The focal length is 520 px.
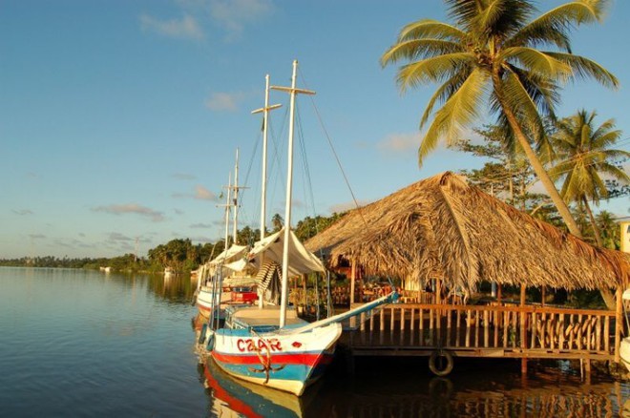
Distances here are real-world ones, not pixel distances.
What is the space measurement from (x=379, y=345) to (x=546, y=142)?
9.12 m

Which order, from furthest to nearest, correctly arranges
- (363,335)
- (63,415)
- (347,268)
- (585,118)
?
(585,118) → (347,268) → (363,335) → (63,415)

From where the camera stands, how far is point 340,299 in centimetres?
2227

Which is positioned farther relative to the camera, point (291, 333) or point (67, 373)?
point (67, 373)

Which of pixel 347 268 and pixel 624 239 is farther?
pixel 347 268

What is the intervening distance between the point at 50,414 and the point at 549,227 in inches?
528

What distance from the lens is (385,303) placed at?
11.0 m

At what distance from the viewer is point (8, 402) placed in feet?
37.1

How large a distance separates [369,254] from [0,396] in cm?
909

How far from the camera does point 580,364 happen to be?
45.8 feet

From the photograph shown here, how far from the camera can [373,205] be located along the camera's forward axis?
19875mm

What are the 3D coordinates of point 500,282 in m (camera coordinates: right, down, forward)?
(4.64, 1.85, 13.05)

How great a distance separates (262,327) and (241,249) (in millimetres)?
10608

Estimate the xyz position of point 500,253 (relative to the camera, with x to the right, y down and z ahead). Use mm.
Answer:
(4837, 1156, 13609)

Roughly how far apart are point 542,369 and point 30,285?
54.5 metres

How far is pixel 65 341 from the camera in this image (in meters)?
19.5

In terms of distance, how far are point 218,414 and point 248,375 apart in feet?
4.97

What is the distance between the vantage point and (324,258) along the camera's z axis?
14.7 metres

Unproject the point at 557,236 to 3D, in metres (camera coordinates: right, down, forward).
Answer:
(6.88, 0.77, 14.80)

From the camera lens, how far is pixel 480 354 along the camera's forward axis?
42.6 feet

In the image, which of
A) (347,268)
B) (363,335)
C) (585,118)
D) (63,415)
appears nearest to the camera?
(63,415)

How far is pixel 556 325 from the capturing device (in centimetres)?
1333

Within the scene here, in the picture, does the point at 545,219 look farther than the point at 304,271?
Yes
